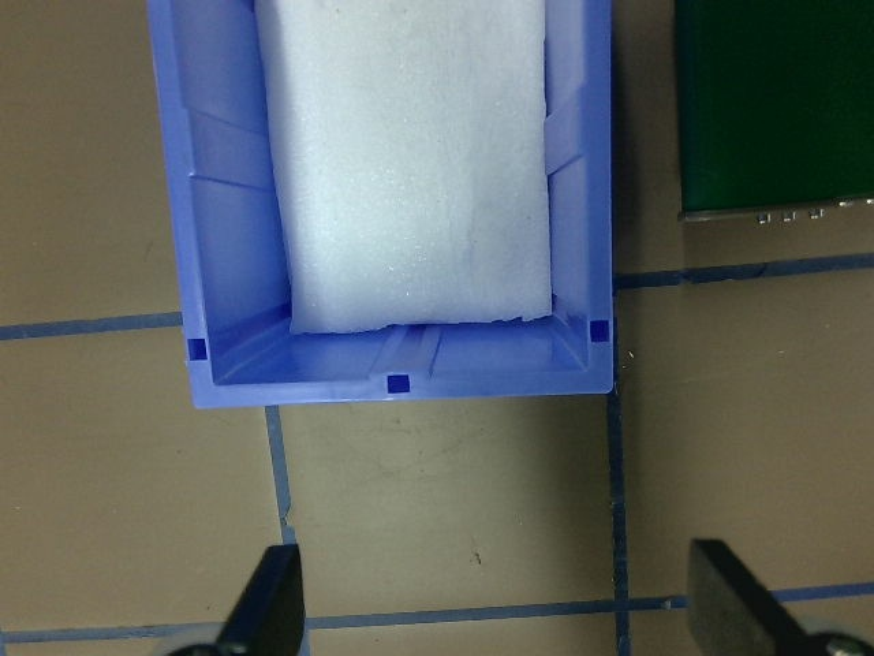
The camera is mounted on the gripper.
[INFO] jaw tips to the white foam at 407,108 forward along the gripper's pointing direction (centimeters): 23.9
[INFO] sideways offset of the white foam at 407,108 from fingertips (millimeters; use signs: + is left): 34
